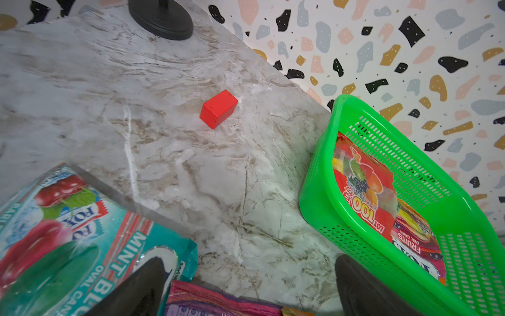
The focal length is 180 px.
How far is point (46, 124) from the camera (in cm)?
18.3
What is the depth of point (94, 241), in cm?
13.9
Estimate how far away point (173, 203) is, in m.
0.201
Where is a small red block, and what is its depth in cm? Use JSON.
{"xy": [218, 109], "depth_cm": 25.8}
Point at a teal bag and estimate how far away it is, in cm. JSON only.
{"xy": [54, 232], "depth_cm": 13.0}
